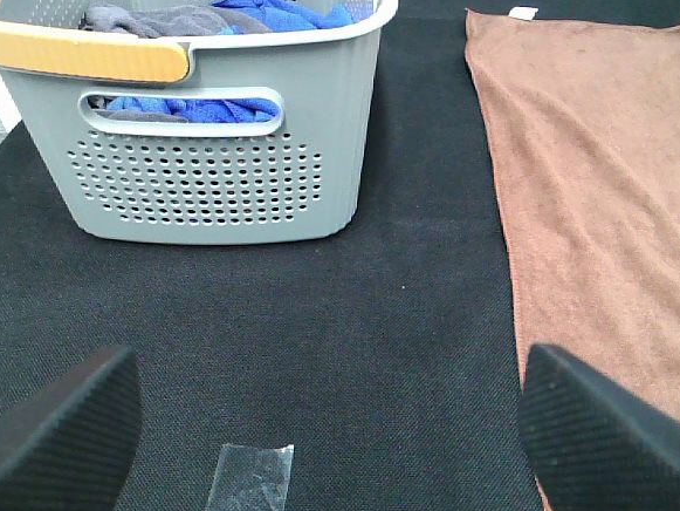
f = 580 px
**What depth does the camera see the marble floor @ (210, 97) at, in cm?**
Not found.

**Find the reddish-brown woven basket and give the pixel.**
Reddish-brown woven basket not found.

